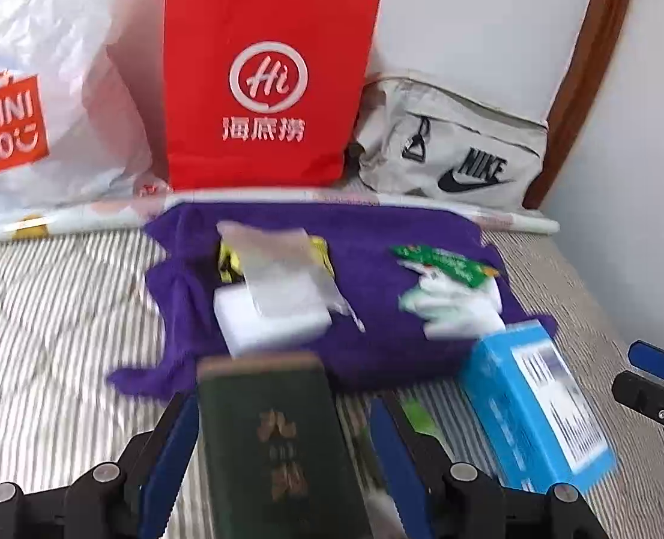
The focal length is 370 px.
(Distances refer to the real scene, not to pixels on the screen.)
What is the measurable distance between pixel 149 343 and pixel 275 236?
0.480 ft

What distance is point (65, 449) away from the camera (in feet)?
0.611

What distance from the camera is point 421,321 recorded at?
1.141ft

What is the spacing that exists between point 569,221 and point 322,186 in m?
0.560

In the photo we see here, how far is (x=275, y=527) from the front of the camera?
0.143 metres

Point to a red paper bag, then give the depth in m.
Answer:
[266,82], 0.371 m

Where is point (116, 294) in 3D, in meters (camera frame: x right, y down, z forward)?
(-0.198, 0.020, 0.299)

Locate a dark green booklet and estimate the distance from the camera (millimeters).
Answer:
(281, 454), 172 millimeters

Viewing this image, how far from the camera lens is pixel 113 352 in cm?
25.5

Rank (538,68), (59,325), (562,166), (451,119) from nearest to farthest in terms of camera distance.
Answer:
(59,325) → (451,119) → (538,68) → (562,166)

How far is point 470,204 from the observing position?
52.0 centimetres

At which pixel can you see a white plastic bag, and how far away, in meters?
(38, 82), 0.229 meters

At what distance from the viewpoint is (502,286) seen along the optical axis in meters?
0.383

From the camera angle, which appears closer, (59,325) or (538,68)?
(59,325)

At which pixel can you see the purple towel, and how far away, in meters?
(338,262), 0.390 meters

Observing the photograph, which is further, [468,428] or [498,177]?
[498,177]

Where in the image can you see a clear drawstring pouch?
(275,262)

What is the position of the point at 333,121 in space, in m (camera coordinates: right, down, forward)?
(0.006, -0.183, 0.431)

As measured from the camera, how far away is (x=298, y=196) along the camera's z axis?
1.350 ft

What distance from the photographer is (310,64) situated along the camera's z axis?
37.0 centimetres

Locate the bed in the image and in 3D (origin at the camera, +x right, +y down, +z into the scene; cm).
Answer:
(8, 346), at (-28.2, 6.0, 22.6)

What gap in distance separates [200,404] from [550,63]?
2.633ft

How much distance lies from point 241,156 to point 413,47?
1.069 ft
